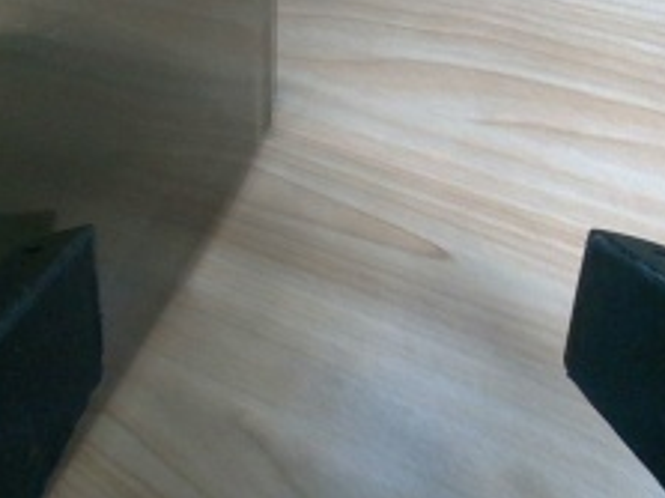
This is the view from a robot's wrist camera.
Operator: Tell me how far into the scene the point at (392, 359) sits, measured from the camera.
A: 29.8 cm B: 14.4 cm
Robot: B: 14.4 cm
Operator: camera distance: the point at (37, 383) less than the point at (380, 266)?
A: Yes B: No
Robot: A: Yes
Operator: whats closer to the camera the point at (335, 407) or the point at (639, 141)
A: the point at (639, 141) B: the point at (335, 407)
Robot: B: the point at (335, 407)
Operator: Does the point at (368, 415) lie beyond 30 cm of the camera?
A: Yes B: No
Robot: B: No
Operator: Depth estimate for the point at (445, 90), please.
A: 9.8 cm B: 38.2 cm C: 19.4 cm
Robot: C: 19.4 cm
